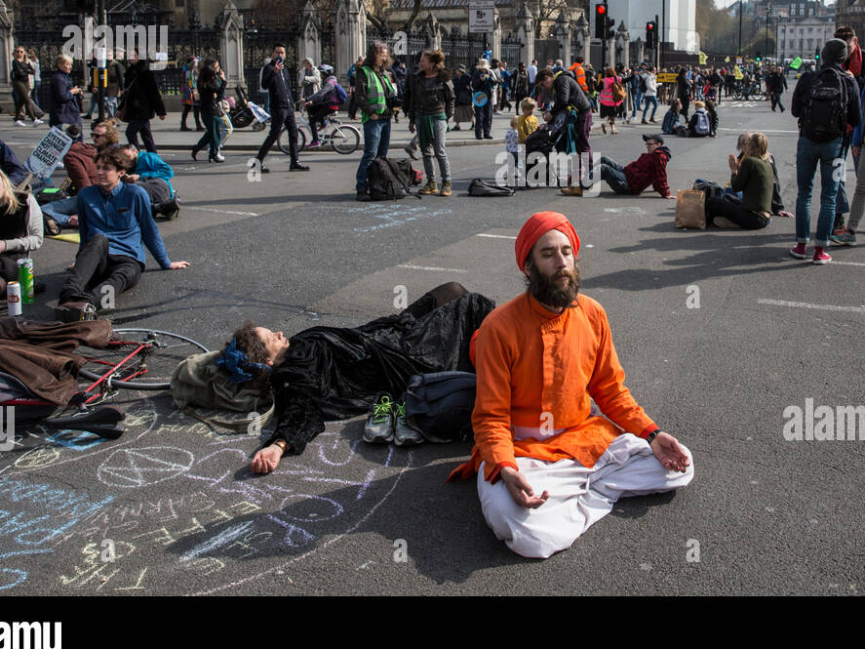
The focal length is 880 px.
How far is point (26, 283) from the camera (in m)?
6.73
